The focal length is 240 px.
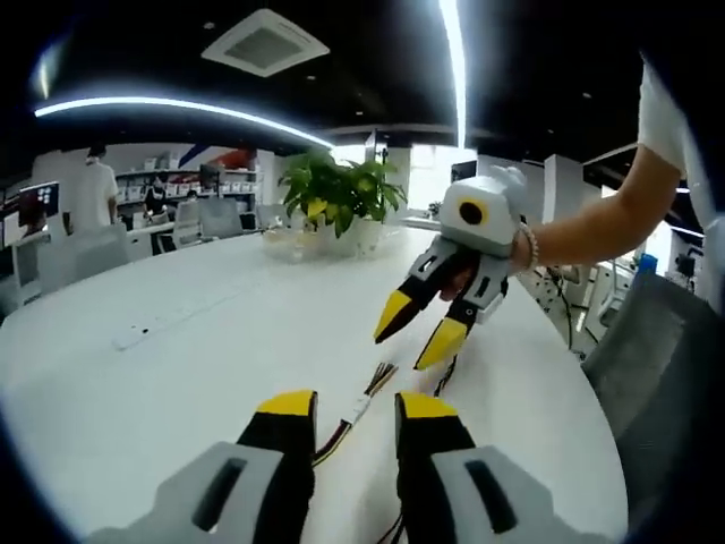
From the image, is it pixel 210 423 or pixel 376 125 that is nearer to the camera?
pixel 210 423

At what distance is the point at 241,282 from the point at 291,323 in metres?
0.211

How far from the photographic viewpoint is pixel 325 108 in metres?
3.630

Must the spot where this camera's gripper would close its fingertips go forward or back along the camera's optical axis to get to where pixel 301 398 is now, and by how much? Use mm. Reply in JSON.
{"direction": "back", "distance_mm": 27}

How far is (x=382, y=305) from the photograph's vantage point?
39.4cm

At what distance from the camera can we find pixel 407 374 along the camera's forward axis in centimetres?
23.0

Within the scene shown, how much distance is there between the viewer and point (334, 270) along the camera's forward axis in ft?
1.898

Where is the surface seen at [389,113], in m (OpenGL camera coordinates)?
(0.577, 3.293, -3.842)

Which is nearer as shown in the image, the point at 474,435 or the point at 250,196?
the point at 474,435

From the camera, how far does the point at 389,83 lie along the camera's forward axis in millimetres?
2669

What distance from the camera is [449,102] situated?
3.004m

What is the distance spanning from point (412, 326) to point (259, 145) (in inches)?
266.67

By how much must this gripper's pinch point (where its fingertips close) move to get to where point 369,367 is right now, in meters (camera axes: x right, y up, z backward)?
(0.013, -0.039, -0.115)

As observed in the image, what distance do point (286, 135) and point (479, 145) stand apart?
4.678 metres

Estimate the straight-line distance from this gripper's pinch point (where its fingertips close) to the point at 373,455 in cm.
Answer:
7.6

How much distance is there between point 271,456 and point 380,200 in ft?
2.273

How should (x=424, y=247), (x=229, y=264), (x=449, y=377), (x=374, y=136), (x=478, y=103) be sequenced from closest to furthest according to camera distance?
(x=449, y=377)
(x=229, y=264)
(x=424, y=247)
(x=374, y=136)
(x=478, y=103)

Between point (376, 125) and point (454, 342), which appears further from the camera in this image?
point (376, 125)

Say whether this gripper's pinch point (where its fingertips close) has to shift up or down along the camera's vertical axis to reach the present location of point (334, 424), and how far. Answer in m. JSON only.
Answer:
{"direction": "down", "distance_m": 0.063}

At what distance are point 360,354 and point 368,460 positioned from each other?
0.135 m

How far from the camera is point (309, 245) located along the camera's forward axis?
2.166 feet

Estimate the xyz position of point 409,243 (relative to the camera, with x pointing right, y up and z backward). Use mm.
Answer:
(224, 174, -1056)

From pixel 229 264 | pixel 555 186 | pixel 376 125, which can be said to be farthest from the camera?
pixel 376 125

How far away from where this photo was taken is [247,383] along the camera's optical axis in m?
0.196

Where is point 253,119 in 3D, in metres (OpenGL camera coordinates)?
(-2.049, 3.116, -3.491)

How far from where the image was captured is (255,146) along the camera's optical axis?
5357mm

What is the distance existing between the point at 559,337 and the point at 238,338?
1.605ft
